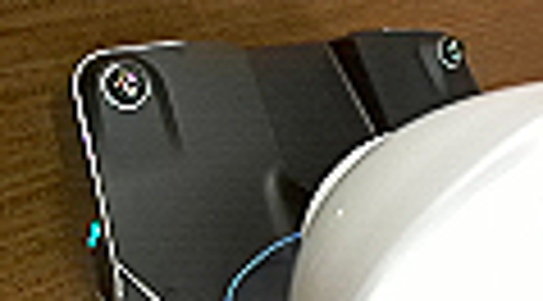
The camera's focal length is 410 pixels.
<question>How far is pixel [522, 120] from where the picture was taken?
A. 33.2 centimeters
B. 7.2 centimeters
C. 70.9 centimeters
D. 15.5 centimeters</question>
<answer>D</answer>
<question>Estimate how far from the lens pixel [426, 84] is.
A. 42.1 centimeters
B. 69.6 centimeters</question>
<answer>B</answer>
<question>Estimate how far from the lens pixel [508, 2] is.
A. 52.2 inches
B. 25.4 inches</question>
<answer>A</answer>
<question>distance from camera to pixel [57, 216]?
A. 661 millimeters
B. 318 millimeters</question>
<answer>A</answer>
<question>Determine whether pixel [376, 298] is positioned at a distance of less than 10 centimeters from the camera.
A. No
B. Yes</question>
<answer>A</answer>
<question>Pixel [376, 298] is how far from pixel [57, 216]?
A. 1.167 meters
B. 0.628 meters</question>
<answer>B</answer>
